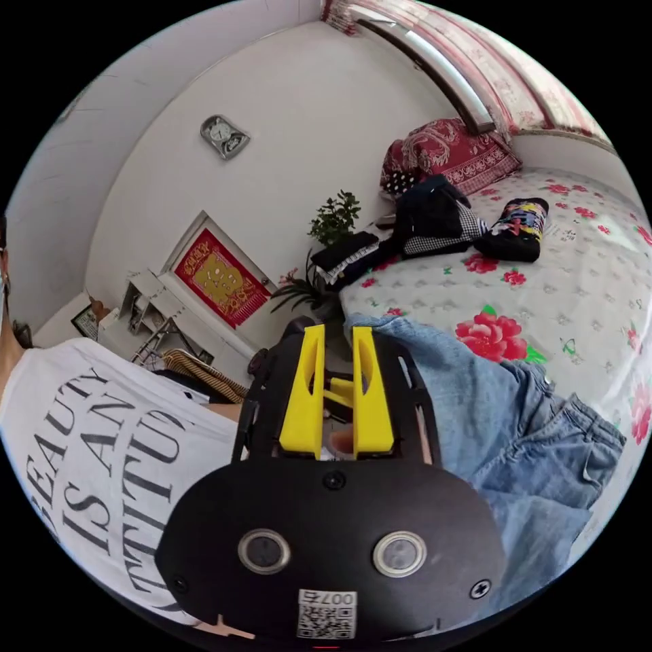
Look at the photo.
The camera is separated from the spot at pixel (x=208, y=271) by 6.8 ft.
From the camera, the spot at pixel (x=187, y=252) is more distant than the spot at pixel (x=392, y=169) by 2.0 ft.
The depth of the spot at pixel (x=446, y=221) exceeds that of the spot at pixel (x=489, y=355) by 0.9 ft.
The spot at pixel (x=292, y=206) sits 5.2 ft from the camera.
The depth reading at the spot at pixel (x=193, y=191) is 4.5 ft.
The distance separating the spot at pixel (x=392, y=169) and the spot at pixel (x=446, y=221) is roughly 3.9 ft.
